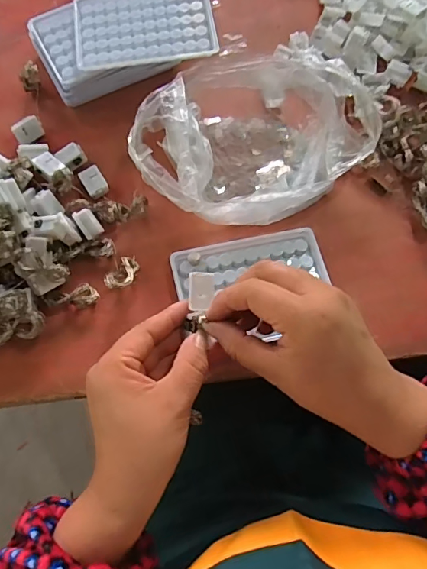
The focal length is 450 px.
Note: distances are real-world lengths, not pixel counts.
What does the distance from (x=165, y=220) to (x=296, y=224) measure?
122 mm

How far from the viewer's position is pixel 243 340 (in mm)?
296

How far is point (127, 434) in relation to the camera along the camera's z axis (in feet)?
0.864

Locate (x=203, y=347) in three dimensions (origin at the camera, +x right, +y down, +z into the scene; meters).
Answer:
(-0.007, 0.043, 0.304)

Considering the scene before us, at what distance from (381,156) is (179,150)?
205 mm

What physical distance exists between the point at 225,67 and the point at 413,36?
0.213 meters

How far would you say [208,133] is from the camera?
45.2 centimetres

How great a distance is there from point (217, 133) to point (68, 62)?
0.512ft

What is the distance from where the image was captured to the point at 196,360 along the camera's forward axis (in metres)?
0.290

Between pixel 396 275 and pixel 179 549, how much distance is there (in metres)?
0.297

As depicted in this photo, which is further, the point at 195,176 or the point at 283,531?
the point at 195,176

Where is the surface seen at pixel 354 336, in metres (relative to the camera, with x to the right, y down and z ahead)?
(0.083, 0.031, 0.274)

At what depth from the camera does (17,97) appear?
0.446 metres

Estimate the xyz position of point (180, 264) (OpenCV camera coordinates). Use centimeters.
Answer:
(-2.9, -1.7, 39.0)

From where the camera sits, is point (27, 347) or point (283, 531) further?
point (27, 347)

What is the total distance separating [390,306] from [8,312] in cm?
32.5

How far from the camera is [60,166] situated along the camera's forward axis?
15.78 inches

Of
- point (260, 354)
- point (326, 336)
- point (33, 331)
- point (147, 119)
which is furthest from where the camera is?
point (147, 119)

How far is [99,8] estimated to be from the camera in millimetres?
428

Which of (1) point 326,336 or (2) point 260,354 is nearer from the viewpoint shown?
(1) point 326,336

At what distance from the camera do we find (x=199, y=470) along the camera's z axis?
1.358 ft

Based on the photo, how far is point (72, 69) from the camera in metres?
0.408

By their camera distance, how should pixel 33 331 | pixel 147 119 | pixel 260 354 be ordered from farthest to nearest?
pixel 147 119
pixel 33 331
pixel 260 354
